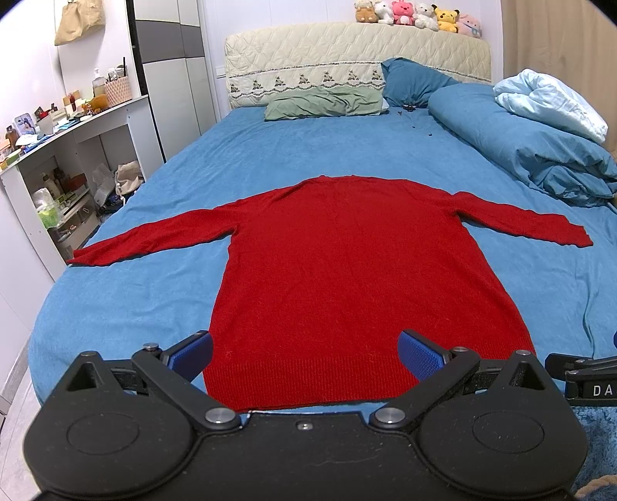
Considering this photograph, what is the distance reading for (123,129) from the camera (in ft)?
3.048

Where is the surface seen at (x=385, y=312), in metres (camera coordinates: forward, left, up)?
(0.366, -0.108, -0.066)

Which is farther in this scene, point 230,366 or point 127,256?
point 127,256

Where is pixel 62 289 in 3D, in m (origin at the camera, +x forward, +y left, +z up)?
(0.448, 0.518, -0.057)

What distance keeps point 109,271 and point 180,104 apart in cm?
123.7

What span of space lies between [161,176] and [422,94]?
1.441 m

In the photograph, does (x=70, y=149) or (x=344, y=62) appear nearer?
(x=70, y=149)

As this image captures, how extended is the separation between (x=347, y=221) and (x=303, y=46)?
60.98 inches

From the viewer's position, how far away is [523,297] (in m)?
0.349

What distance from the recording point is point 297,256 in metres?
0.474

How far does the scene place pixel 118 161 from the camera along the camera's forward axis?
1.067 m

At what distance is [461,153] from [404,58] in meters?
1.060

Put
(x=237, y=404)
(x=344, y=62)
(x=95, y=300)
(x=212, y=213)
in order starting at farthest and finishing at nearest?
(x=344, y=62), (x=212, y=213), (x=95, y=300), (x=237, y=404)

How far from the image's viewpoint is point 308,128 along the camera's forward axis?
1140 mm

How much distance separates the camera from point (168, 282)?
0.450m

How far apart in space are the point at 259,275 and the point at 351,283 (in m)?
0.144

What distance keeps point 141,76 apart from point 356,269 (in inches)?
49.50

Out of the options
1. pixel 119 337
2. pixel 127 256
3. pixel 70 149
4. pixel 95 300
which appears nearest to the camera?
pixel 119 337

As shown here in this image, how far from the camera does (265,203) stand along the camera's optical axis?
0.630 m

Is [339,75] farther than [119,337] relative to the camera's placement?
Yes

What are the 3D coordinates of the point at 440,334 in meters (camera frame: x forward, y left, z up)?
(0.329, -0.176, -0.092)

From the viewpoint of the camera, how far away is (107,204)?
43.05 inches

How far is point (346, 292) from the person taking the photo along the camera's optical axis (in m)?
0.401
